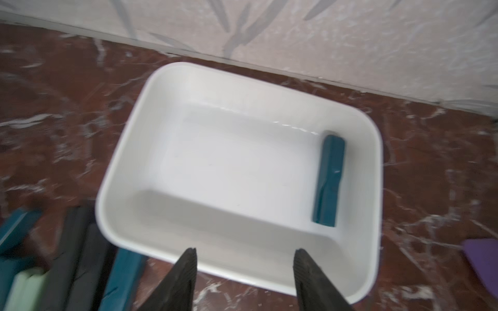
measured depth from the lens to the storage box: 12.0 inches
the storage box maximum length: 14.1 inches
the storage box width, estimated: 10.0 inches
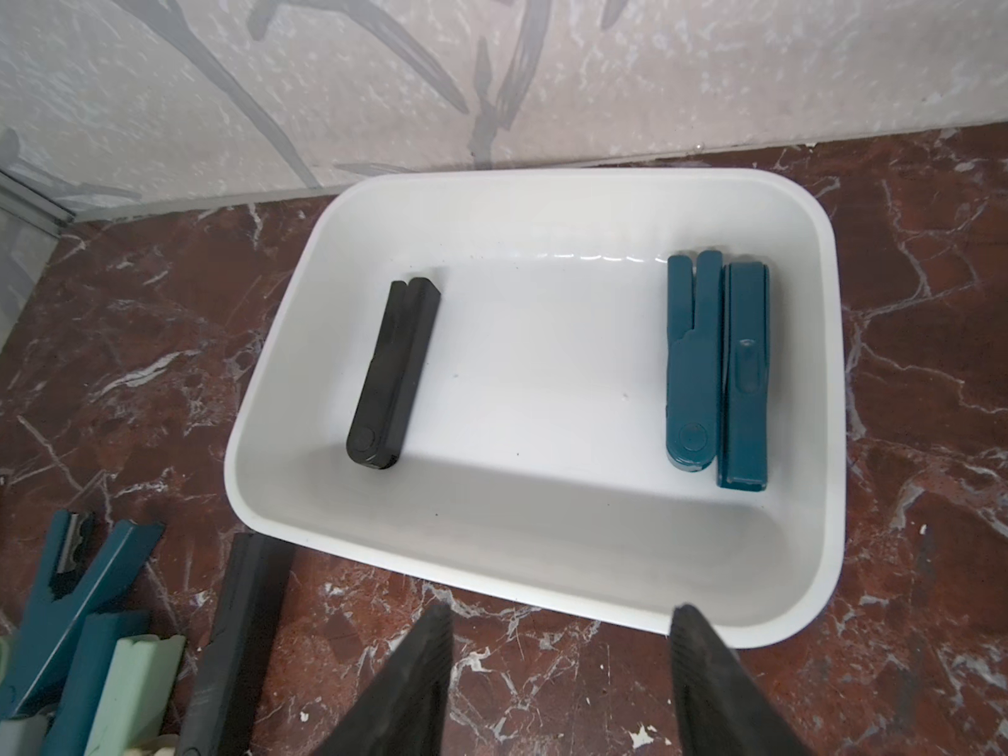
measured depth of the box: 12.6 inches
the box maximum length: 14.0 inches
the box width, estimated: 9.9 inches
